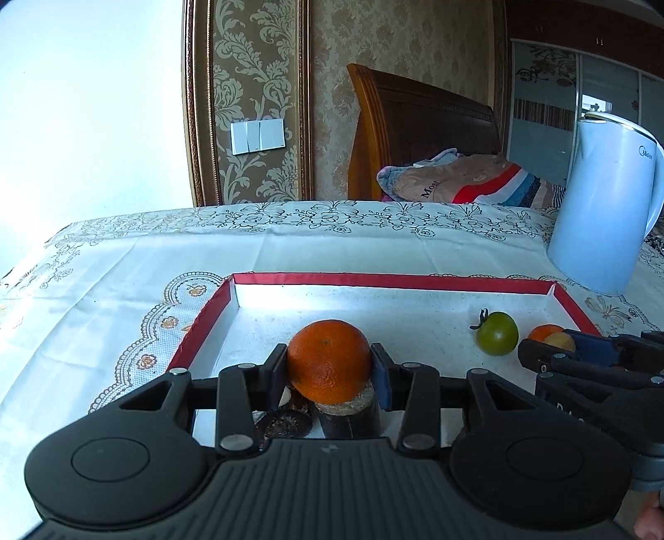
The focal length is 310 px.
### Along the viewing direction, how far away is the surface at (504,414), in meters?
0.064

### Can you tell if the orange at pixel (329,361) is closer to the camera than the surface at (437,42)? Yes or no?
yes

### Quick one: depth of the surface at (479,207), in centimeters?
54.9

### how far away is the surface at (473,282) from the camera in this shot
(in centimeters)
25.9

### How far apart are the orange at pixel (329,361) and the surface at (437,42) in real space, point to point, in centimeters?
190.0

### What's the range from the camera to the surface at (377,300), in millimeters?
264

